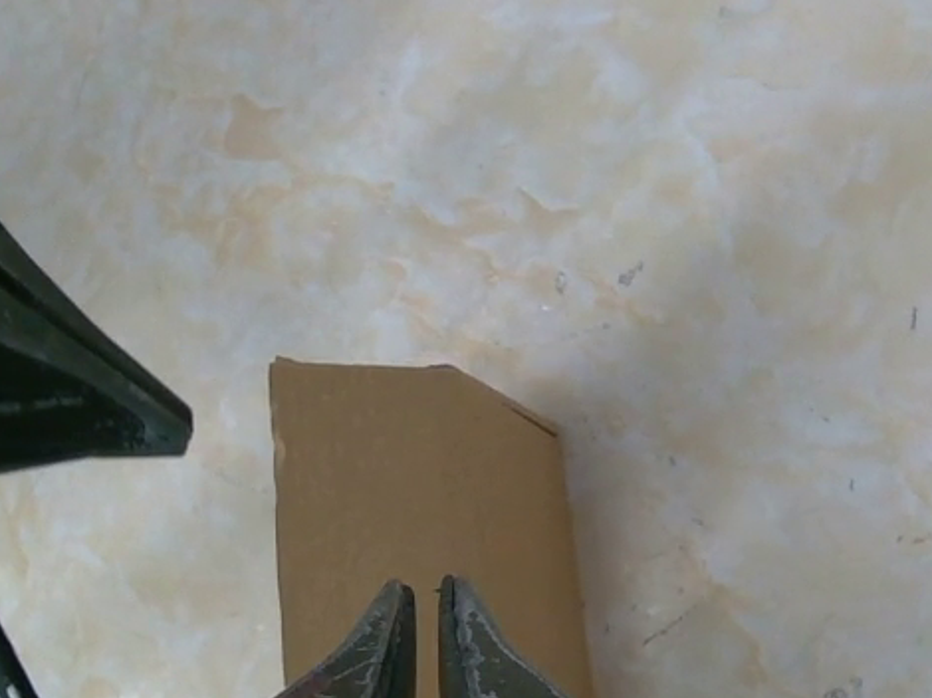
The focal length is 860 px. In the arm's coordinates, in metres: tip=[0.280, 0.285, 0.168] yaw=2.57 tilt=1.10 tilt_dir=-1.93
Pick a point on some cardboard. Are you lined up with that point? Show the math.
Cardboard: pixel (417, 461)
Spot straight below the gripper: (608, 619)
Gap right in the image ≈ -0.028 m
Gap up in the image ≈ 0.038 m
Image right, in the arm's axes = (cos(yaw), sin(yaw)) = (cos(2.57), sin(2.57)) = (-0.841, 0.541)
Image up, in the arm's axes = (-sin(yaw), cos(yaw)) = (-0.541, -0.841)
Move = gap right × image right + gap up × image up = -0.028 × (-0.841, 0.541) + 0.038 × (-0.541, -0.841) = (0.003, -0.047) m
Target = tip + move = (0.280, 0.285) + (0.003, -0.047) = (0.283, 0.238) m
Distance to move = √(0.003² + (-0.047)²) = 0.047 m
Lined up (within 0.02 m)? 0.047 ≥ 0.02, so no
